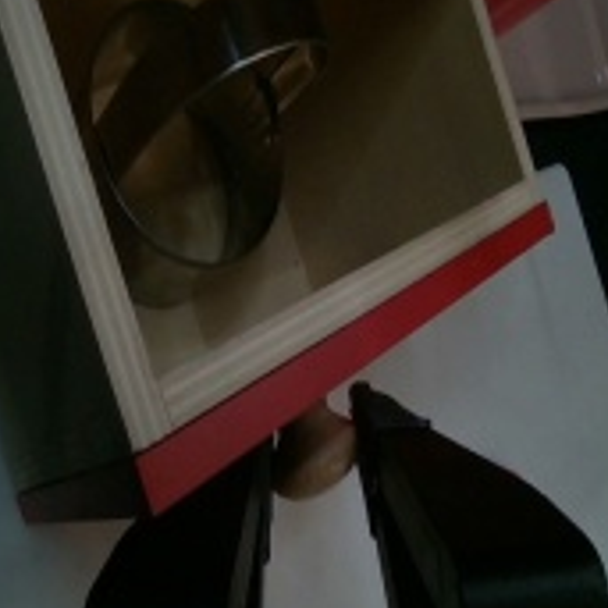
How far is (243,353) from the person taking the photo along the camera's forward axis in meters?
0.09

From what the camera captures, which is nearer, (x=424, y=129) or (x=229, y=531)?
(x=229, y=531)

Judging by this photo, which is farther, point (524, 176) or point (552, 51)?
point (552, 51)

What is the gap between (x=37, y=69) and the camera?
0.242ft

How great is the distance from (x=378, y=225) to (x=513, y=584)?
10.2 cm

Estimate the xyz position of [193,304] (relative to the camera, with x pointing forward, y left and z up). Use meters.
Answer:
(0.168, 0.033, 0.000)

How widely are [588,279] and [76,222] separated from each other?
32.4 cm

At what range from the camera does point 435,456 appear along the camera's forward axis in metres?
0.11

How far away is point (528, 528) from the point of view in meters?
0.08

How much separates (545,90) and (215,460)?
33.6cm

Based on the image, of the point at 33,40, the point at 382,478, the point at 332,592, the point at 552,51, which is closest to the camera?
the point at 33,40

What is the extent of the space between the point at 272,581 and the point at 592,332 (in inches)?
9.25

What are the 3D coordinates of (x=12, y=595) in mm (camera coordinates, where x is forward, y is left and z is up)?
(138, 75, -56)

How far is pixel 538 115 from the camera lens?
336mm

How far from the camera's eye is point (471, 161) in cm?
13.7

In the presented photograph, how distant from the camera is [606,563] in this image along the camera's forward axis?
0.28m

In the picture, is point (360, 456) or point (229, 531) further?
point (360, 456)

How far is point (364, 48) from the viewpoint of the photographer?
0.498 ft

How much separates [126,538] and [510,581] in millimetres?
56

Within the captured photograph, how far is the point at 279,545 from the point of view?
0.18m

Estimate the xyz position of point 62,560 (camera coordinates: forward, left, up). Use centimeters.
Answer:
(14.5, 6.5, -5.2)

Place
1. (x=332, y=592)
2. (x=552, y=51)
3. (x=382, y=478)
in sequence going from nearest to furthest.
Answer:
1. (x=382, y=478)
2. (x=332, y=592)
3. (x=552, y=51)
